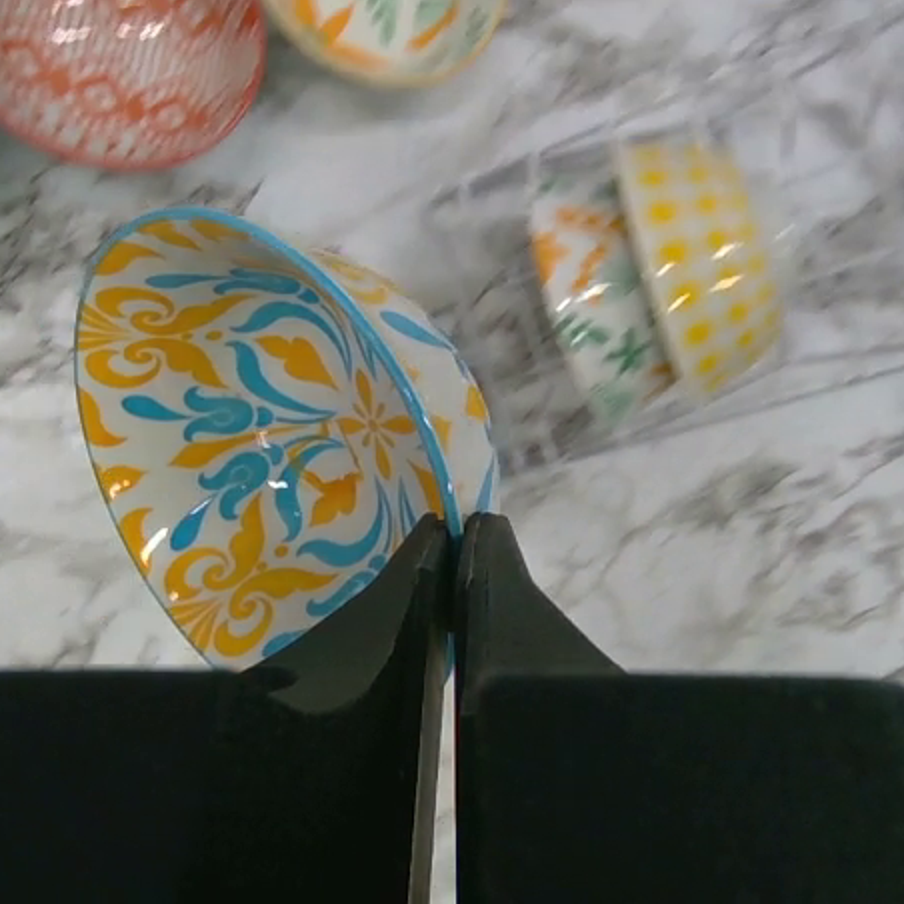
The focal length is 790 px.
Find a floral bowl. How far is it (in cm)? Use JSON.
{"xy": [393, 15], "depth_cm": 39.6}
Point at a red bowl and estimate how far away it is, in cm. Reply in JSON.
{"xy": [117, 55], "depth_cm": 34.9}
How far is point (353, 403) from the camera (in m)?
0.202
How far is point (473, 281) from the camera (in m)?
0.423
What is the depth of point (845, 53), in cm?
51.9
